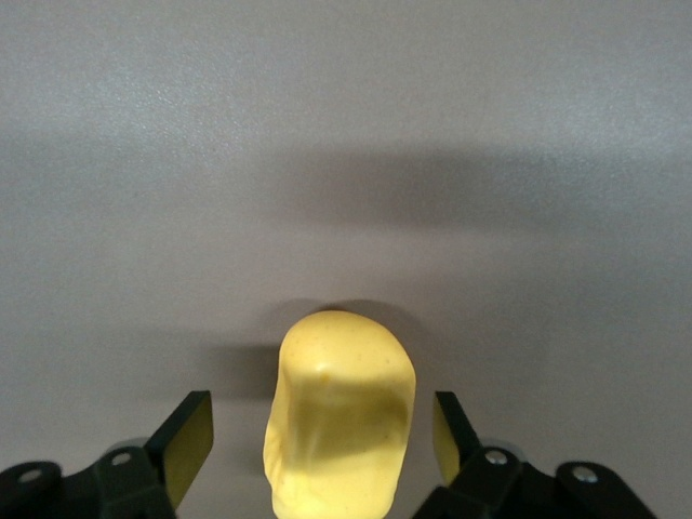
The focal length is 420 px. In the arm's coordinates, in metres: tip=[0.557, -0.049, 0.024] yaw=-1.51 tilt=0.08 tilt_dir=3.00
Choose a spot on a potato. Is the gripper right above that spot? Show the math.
Potato: at (342, 412)
Going straight down, the gripper lands at: (323, 422)
Offset right in the picture: about 0.009 m
Offset up in the picture: about 0.016 m
Picture right, in the arm's axes = (cos(yaw), sin(yaw)) = (cos(-1.51), sin(-1.51)) = (0.061, -0.998)
Picture up, in the arm's axes = (-sin(yaw), cos(yaw)) = (0.998, 0.061)
Move = offset right * picture right + offset up * picture up = 0.009 * (0.061, -0.998) + 0.016 * (0.998, 0.061) = (0.017, -0.008) m
Target = tip + move = (0.557, -0.049) + (0.017, -0.008) = (0.574, -0.057) m
Length of the move = sqrt(0.017^2 + (-0.008)^2) = 0.019 m
Lined up (within 0.02 m)? 0.019 < 0.02, so yes
